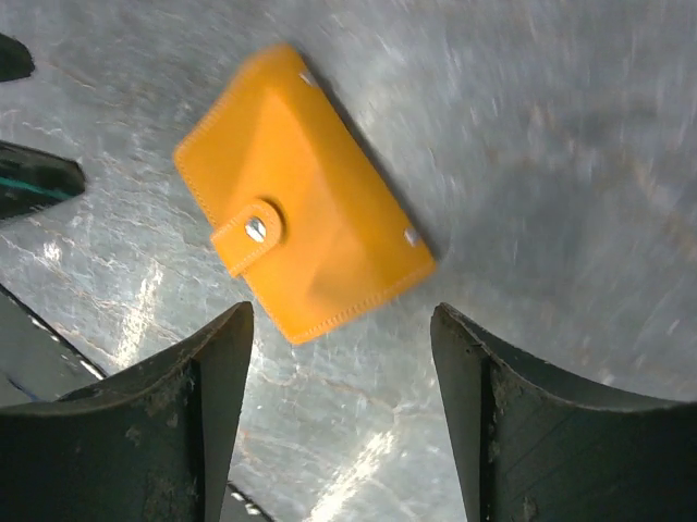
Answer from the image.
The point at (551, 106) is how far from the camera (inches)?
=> 5.7 in
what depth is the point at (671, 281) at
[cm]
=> 14.5 cm
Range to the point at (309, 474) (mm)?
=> 231 mm
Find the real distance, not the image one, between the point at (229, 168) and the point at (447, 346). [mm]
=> 115 mm
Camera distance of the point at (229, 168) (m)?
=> 0.179 m
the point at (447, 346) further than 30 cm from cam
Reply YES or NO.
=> NO
